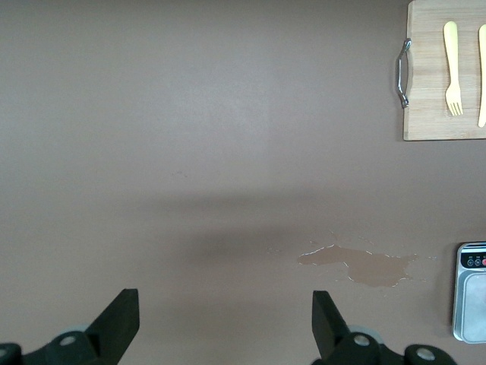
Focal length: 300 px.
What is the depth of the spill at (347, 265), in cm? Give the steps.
True span ≈ 21.7 cm
Edges: (298, 259), (405, 272)
Apparent span = √((405 − 298)² + (272 − 259)²) = 108 px
Depth = focal length × true span ÷ apparent span = 300 × 21.7 ÷ 108 = 60.3 cm
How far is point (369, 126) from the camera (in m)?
0.54
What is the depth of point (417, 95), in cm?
52.7
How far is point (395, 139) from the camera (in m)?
0.54
